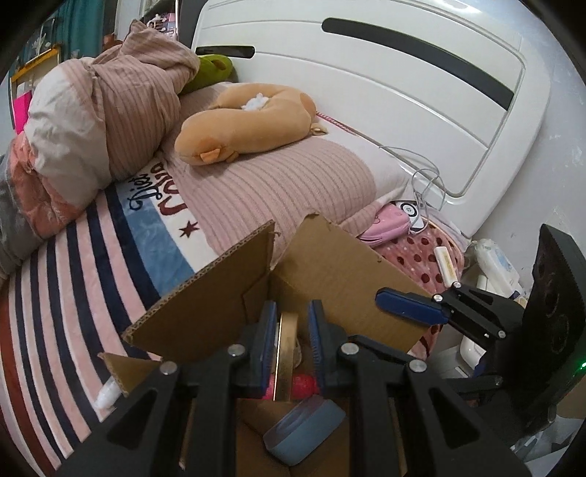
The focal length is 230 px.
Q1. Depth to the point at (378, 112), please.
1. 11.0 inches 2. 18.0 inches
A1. 2

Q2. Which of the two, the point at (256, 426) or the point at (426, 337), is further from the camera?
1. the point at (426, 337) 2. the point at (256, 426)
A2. 1

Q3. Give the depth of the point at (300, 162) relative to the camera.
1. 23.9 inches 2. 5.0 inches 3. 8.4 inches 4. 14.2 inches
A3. 4

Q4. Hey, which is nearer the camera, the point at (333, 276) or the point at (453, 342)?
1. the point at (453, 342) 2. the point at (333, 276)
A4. 2

